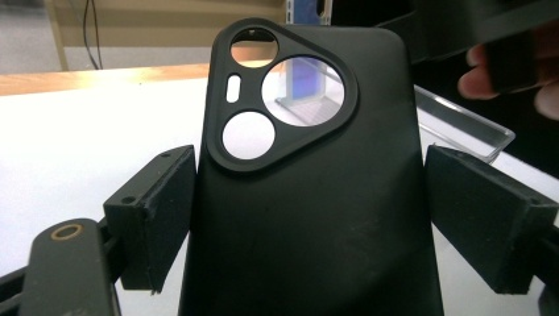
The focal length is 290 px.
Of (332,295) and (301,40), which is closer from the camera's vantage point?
(332,295)

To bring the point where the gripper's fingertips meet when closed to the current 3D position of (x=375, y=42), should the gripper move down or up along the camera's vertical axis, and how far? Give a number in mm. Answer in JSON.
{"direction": "up", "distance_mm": 44}

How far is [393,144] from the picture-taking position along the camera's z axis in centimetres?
9.5

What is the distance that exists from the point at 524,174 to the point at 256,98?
43.1cm

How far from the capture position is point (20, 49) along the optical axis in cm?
128.4

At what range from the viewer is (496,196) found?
6.7cm

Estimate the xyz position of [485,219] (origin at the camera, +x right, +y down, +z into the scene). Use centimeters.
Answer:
(5.1, 1.5, 7.0)

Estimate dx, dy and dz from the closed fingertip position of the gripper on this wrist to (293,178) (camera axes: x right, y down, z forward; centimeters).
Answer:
(-0.5, 0.5, -2.0)

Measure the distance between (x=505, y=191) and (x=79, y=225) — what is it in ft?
0.312

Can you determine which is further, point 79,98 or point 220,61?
point 79,98

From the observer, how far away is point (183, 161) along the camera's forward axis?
83 mm

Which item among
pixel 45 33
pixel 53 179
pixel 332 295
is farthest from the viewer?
pixel 45 33

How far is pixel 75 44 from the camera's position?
1.270 meters

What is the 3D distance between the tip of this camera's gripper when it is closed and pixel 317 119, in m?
0.279

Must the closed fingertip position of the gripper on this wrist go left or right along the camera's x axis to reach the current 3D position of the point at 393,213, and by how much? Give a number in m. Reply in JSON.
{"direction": "right", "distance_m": 0.026}

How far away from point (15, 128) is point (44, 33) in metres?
1.427

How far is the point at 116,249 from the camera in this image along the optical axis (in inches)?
2.45

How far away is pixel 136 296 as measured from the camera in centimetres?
16.4

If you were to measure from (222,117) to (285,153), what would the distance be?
0.082 feet

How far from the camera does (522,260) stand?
65 millimetres

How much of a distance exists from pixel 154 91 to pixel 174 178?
1.060ft

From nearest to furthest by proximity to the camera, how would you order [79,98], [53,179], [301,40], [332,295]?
1. [332,295]
2. [301,40]
3. [53,179]
4. [79,98]

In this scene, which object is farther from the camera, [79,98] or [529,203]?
[79,98]

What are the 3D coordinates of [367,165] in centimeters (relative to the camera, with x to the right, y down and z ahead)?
(2.8, 0.2, 9.3)

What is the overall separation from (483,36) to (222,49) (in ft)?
0.261

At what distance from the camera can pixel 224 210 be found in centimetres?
9.0

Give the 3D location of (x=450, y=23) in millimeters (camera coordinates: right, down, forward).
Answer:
(44, -35, 72)
